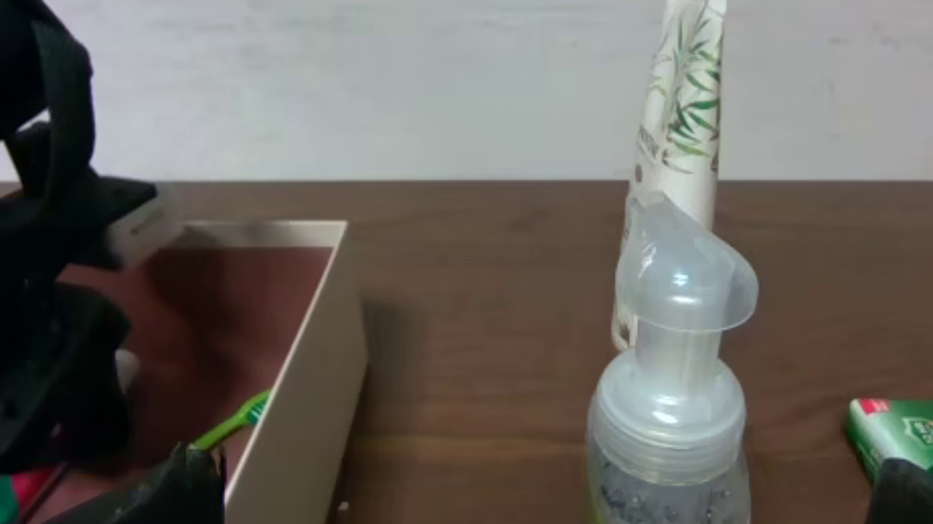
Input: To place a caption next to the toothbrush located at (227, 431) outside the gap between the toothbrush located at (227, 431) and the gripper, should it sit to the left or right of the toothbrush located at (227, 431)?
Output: left
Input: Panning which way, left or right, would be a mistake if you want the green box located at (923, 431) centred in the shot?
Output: left
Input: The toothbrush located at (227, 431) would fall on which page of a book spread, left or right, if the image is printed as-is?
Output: left
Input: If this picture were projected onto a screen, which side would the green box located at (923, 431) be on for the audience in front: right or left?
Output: right
